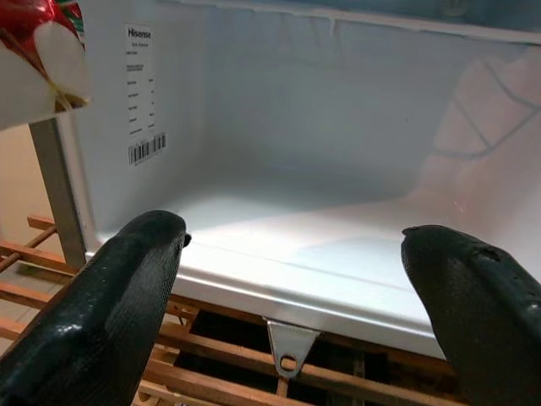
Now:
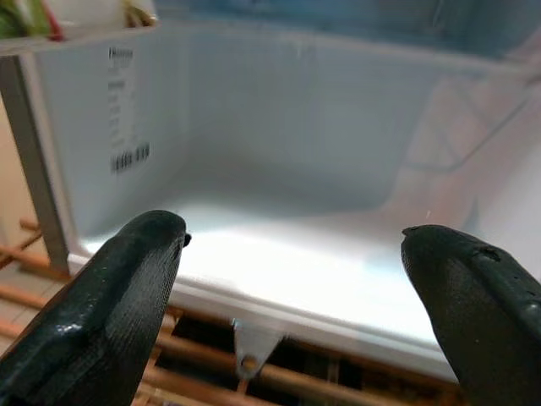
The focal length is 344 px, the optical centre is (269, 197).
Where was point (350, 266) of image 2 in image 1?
[383, 258]
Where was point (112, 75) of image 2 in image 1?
[131, 58]
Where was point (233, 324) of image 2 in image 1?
[265, 319]
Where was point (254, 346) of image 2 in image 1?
[290, 342]
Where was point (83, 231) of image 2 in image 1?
[102, 226]
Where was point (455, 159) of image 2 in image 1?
[484, 145]
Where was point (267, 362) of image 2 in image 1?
[306, 360]
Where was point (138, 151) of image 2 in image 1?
[154, 142]
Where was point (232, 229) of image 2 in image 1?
[256, 222]
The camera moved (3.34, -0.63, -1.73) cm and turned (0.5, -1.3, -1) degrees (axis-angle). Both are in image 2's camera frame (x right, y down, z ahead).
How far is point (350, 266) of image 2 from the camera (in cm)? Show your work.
Same point in image 1: (383, 258)
Lens distortion: small
Without the rotation = (383, 258) rotated by (-0.5, 1.3, 1) degrees = (391, 264)
Shift in x = 391 − 350 = 41 px
Pixels from centre = 391 − 269 = 122 px
Depth = (focal length × move right − pixels from centre × move ahead) ÷ shift = (344 × 3.34 − 122 × (-1.73)) ÷ 41 = (1148.96 − (-211.06)) ÷ 41 = 1360.02 ÷ 41 = 33.2 cm
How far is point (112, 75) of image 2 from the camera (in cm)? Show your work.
Same point in image 1: (131, 58)
Lens distortion: small
Without the rotation = (131, 58) rotated by (-0.5, 1.3, 1) degrees = (143, 60)
Shift in x = 143 − 112 = 31 px
Pixels from centre = 143 − 269 = -126 px
Depth = (focal length × move right − pixels from centre × move ahead) ÷ shift = (344 × 3.34 − (-126) × (-1.73)) ÷ 31 = (1148.96 − 217.98) ÷ 31 = 930.98 ÷ 31 = 30.0 cm
